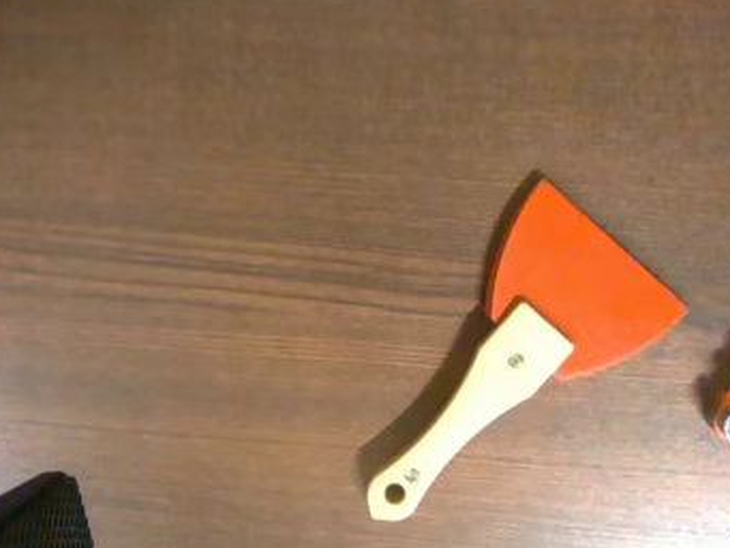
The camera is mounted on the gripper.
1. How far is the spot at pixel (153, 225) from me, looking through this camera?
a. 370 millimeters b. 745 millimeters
a
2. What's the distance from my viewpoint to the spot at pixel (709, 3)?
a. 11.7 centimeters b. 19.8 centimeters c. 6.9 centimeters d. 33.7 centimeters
d
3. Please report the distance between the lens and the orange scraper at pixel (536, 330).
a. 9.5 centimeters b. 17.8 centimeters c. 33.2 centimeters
c
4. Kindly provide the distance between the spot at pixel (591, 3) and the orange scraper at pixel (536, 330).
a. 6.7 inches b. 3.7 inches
a
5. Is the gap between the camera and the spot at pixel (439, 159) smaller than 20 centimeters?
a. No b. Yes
a
